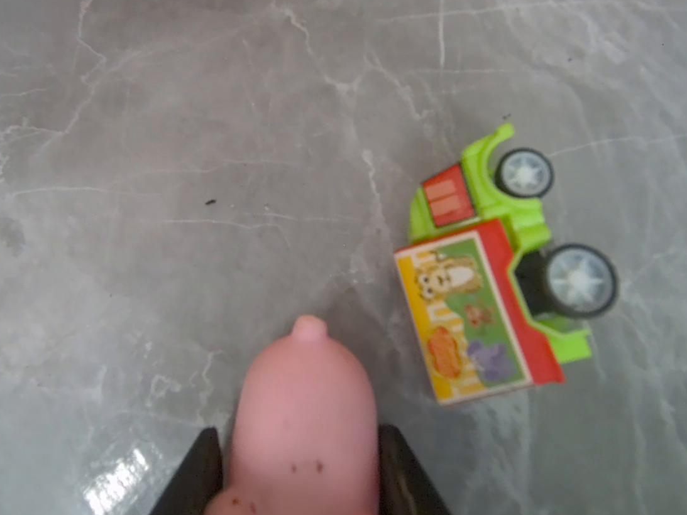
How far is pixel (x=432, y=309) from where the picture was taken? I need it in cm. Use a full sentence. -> In this image, the depth of pixel (x=432, y=309) is roughly 8.8 cm.
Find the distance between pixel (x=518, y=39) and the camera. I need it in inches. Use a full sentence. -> Pixel (x=518, y=39) has a depth from the camera of 5.2 in.
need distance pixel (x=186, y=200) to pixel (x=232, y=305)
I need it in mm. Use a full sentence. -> Taking depth into account, pixel (x=186, y=200) and pixel (x=232, y=305) are 33 mm apart.
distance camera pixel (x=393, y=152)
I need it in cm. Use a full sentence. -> In this image, the depth of pixel (x=393, y=152) is roughly 12.3 cm.
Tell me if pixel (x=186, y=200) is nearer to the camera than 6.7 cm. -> no
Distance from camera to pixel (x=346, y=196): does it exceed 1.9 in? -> yes
